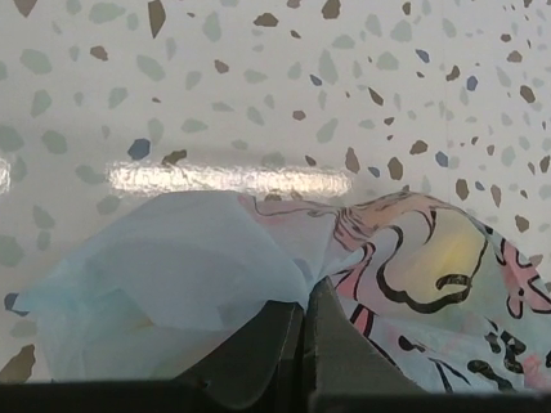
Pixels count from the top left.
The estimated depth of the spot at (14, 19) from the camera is 317 mm.
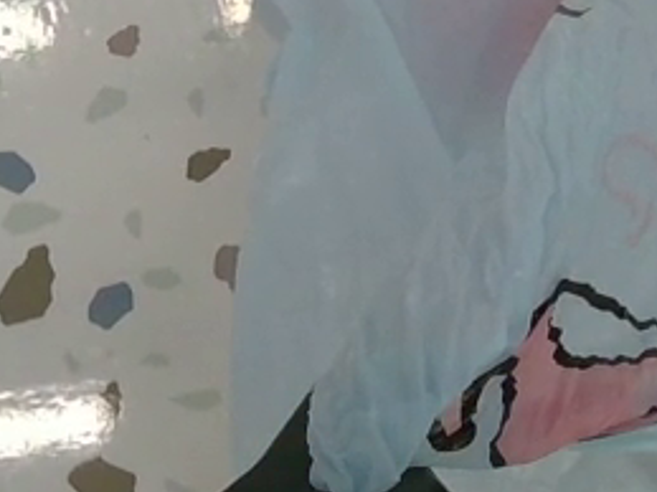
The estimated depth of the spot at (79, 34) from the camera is 309 mm.
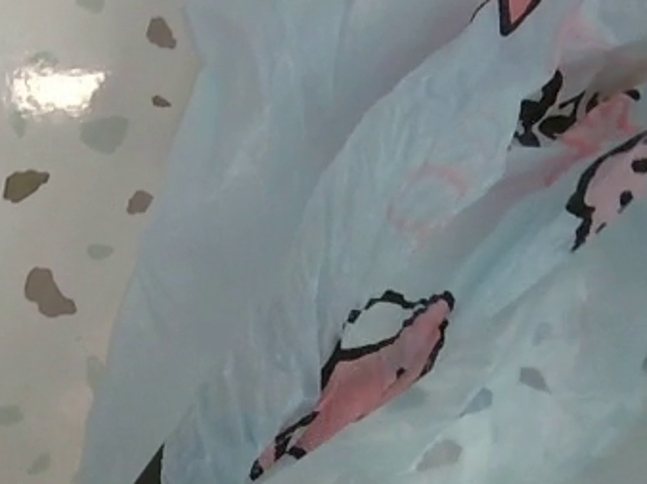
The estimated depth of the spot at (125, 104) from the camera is 245 mm.
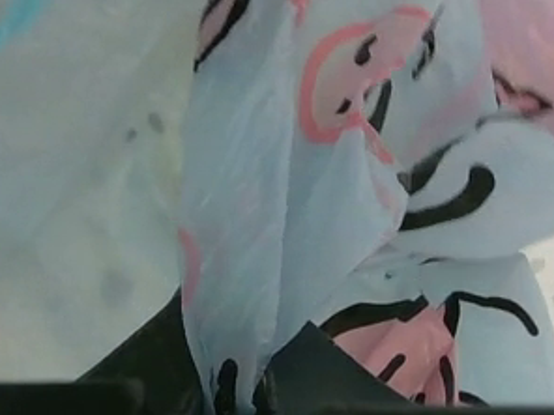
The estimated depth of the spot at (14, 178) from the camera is 316 mm.
